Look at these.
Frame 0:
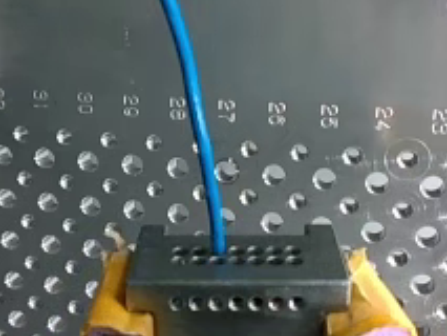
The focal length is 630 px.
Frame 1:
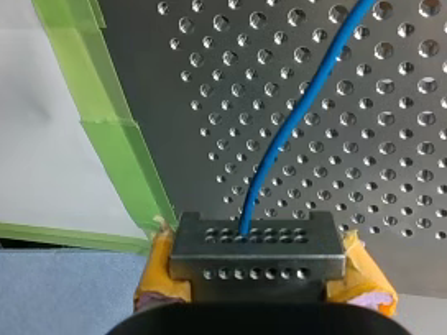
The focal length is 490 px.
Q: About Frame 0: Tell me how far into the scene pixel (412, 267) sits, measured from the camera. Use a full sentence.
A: The camera sees pixel (412, 267) at a depth of 24.7 centimeters.
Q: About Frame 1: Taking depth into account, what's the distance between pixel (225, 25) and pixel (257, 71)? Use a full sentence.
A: Pixel (225, 25) and pixel (257, 71) are 3.0 centimeters apart.
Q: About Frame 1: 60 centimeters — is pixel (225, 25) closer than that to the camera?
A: Yes
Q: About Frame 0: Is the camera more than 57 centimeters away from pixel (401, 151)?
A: No
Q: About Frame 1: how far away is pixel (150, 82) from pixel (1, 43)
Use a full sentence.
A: The direct distance between pixel (1, 43) and pixel (150, 82) works out to 10.3 centimeters.
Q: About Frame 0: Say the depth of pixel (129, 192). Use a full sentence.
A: In camera coordinates, pixel (129, 192) has a depth of 26.7 centimeters.
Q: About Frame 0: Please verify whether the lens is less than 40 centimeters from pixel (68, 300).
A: Yes
